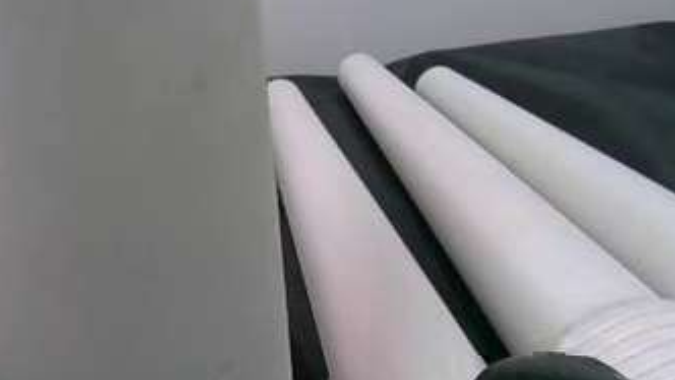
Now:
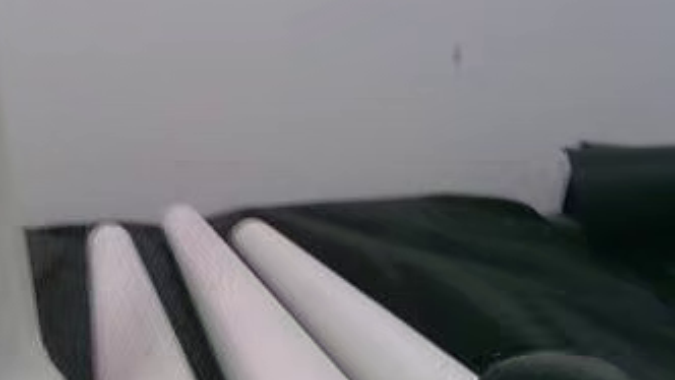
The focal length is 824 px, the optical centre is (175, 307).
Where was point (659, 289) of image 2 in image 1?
out of view
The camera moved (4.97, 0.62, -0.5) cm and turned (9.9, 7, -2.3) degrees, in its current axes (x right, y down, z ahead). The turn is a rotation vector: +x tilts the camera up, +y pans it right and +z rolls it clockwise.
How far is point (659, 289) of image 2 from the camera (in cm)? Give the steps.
Same point in image 1: out of view, so can't triangulate
Depth ≈ 36.1 cm
